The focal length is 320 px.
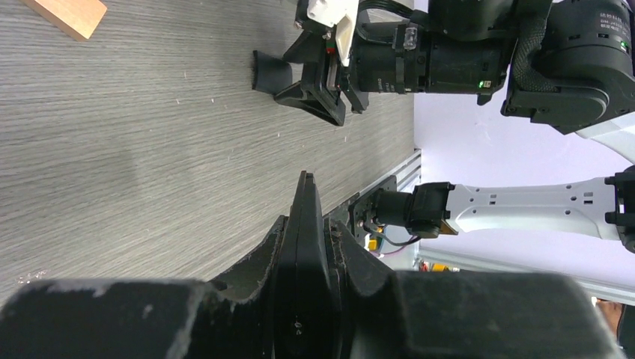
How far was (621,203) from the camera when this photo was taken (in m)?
0.37

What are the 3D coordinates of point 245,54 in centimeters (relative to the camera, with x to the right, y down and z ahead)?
(-7.0, -12.1, 31.0)

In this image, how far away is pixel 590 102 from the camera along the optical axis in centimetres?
20.3

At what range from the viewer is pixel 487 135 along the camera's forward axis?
74.3 cm

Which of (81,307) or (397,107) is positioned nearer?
(81,307)

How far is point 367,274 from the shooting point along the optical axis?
0.253ft

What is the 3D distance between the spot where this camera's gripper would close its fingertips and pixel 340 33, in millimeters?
144

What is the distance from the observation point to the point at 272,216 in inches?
14.50

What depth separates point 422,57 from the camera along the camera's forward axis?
244 millimetres

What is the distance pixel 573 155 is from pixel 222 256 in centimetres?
73.0

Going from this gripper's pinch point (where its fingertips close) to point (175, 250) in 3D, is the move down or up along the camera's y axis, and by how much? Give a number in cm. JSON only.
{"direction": "down", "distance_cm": 4.0}

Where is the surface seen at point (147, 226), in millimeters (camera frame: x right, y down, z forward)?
(-129, 35, 244)

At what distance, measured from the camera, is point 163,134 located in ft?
0.81

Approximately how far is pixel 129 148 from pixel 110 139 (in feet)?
0.04

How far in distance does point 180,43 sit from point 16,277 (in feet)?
0.62

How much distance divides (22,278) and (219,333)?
0.712 feet

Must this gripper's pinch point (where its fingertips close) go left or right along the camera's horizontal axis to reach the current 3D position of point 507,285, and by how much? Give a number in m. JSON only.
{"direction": "right", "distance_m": 0.023}

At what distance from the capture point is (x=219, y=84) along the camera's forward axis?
288mm

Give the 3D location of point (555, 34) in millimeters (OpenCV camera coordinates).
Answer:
(162, -100, 218)

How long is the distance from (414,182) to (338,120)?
1.799 feet

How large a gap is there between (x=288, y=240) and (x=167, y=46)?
0.721ft

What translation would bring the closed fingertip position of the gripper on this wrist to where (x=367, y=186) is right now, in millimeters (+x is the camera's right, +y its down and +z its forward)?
(93, -7, 435)

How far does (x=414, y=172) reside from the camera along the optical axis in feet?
2.68

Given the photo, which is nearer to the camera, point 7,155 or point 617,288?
point 7,155

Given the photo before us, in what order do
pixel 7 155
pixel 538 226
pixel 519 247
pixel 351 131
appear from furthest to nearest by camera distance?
pixel 519 247 > pixel 351 131 > pixel 538 226 > pixel 7 155

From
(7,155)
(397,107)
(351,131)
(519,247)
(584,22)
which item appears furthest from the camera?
(519,247)
